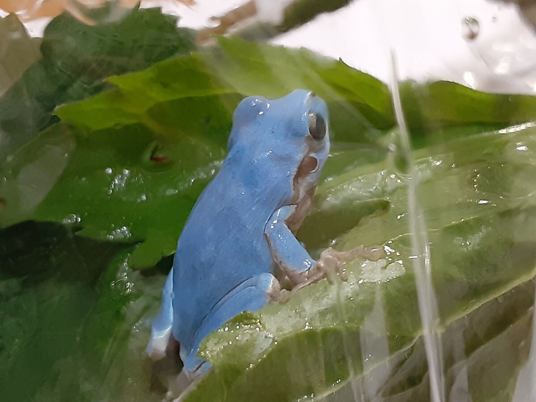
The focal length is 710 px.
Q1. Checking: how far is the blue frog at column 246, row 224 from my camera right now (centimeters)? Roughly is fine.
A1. Close to 8 cm.

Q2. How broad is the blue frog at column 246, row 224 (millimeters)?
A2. My estimate is 16 mm.

